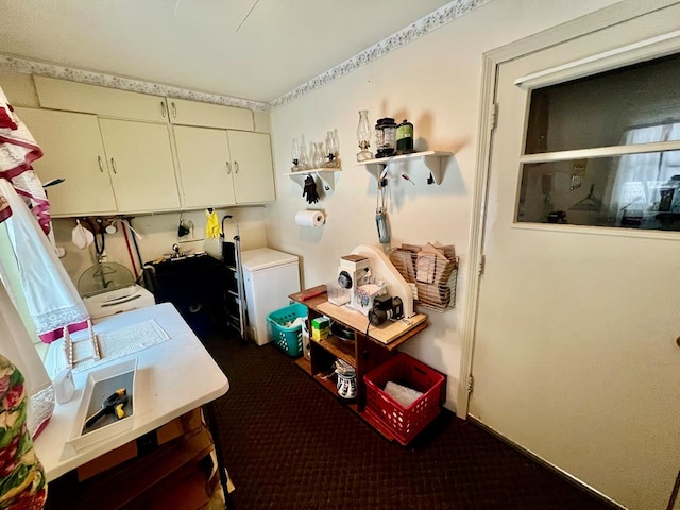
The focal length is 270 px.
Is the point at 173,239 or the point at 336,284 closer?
the point at 336,284

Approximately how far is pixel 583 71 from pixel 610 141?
0.30 metres

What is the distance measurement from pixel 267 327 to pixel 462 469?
183 cm

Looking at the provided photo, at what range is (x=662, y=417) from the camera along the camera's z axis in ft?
3.54

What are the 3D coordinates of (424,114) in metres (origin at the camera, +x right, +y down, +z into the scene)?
(0.48, -0.79, 1.55)

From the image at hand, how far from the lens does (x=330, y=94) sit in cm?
208

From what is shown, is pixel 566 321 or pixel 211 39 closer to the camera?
pixel 566 321

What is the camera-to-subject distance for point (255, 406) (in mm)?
1895

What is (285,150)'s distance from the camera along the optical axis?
106 inches

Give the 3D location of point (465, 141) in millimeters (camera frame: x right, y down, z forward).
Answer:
(652, -586, 1425)

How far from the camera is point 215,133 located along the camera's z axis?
2.49m

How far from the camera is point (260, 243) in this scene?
3273 millimetres

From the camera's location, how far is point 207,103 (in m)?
2.42

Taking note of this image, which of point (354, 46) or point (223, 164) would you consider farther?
point (223, 164)

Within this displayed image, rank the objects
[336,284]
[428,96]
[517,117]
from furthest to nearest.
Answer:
[336,284], [428,96], [517,117]

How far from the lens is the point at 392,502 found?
4.29 feet

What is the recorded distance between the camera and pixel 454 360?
5.57 feet

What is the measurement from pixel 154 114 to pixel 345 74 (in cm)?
154

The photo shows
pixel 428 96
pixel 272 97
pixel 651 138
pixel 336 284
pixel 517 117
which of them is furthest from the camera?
pixel 272 97

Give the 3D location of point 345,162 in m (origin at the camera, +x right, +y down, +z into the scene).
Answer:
(0.04, -0.70, 2.06)

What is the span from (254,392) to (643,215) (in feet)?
7.69

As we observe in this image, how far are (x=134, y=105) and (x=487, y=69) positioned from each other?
242 centimetres

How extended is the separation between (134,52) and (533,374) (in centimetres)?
291
